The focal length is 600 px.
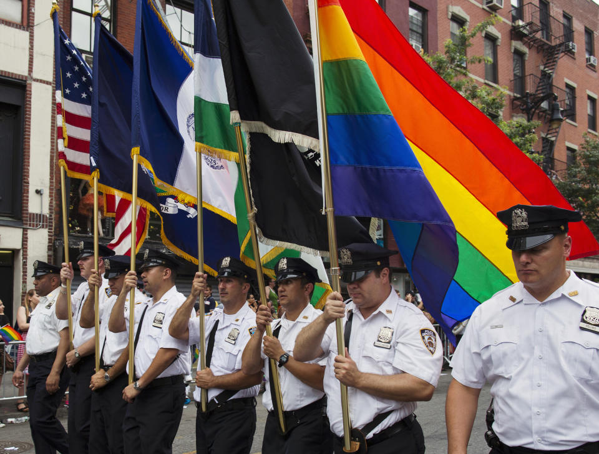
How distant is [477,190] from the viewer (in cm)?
489

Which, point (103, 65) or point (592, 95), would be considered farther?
point (592, 95)

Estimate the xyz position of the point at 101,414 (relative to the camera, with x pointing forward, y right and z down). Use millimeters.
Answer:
(5754, -1905, 1800)

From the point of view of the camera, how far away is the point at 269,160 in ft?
14.8

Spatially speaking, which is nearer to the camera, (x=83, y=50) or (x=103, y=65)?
(x=103, y=65)

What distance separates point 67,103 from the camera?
7.11 metres

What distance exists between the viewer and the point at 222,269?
209 inches

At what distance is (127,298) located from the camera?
259 inches

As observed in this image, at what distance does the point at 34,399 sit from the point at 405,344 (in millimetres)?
4813

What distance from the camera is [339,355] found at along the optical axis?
3572mm

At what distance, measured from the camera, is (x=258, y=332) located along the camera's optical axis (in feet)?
15.2

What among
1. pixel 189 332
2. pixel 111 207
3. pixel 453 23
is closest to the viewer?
pixel 189 332

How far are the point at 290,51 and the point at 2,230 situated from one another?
11.3m

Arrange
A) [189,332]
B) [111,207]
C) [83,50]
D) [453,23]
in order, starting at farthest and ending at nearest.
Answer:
[453,23], [83,50], [111,207], [189,332]

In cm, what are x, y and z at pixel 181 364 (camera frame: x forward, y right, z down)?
(551, -109, 126)

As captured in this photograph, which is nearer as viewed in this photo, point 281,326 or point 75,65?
point 281,326

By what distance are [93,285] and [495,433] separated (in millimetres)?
4250

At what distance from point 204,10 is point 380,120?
2051 mm

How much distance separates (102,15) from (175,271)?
1210 cm

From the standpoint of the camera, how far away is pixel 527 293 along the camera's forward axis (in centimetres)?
315

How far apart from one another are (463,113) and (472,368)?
250 centimetres

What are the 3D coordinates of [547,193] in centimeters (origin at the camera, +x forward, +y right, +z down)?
(504, 209, -28)

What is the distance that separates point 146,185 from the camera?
6512mm
